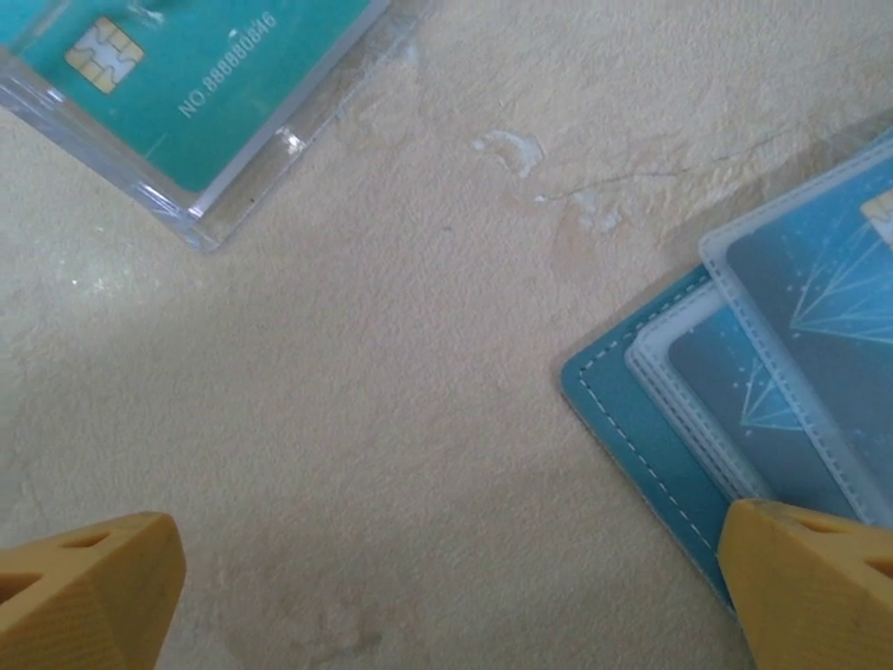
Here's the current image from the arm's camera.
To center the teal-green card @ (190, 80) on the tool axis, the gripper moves 51 mm to the left and 70 mm up.
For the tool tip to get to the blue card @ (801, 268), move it 63 mm to the right, 40 mm up and 22 mm forward.
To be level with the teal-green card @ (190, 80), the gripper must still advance 48 mm.
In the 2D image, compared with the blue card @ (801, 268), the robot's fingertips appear lower.
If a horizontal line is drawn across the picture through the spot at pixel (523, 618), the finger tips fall above it.
